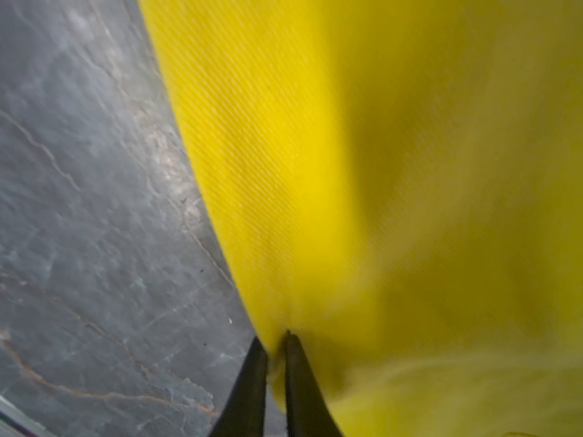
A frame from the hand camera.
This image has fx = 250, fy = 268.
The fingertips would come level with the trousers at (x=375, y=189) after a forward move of 0.5 in.
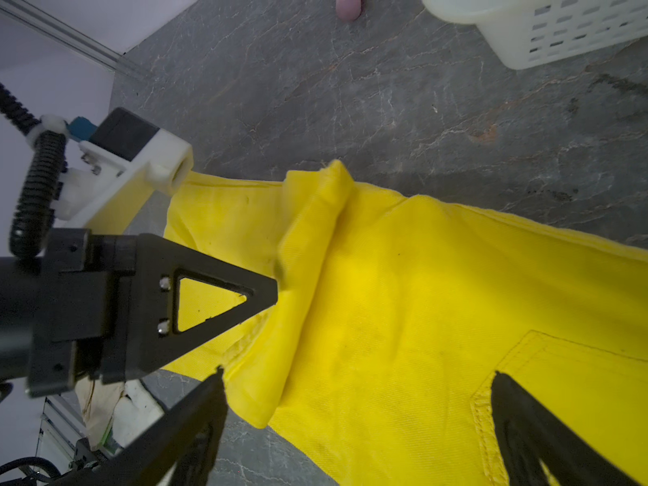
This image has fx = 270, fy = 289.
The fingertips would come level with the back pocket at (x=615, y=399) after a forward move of 1.3 in.
